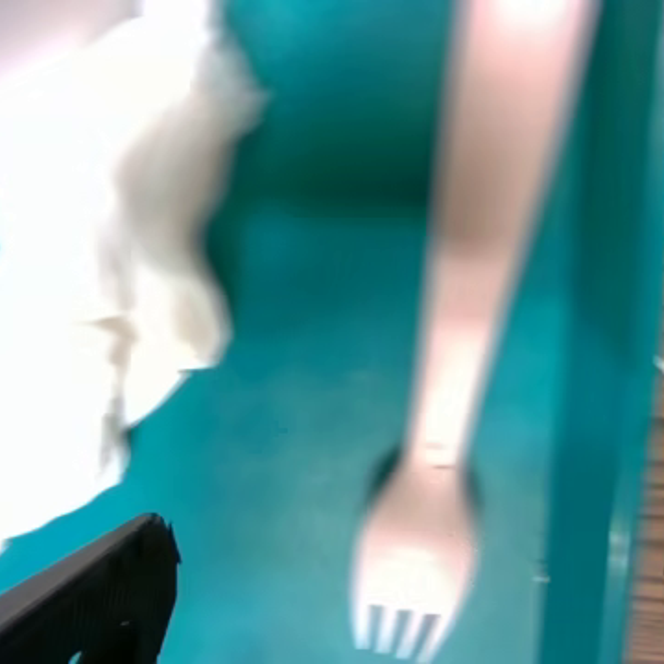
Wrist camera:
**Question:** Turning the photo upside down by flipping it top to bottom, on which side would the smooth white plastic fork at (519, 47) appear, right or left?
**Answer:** Right

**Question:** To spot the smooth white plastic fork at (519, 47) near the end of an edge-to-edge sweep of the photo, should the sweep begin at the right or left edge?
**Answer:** Left

